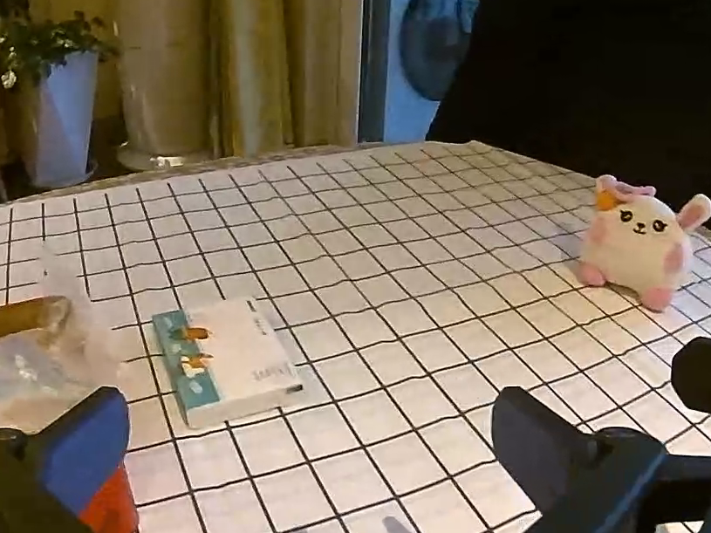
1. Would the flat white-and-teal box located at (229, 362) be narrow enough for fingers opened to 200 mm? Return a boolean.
true
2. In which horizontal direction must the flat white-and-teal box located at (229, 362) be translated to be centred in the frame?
right
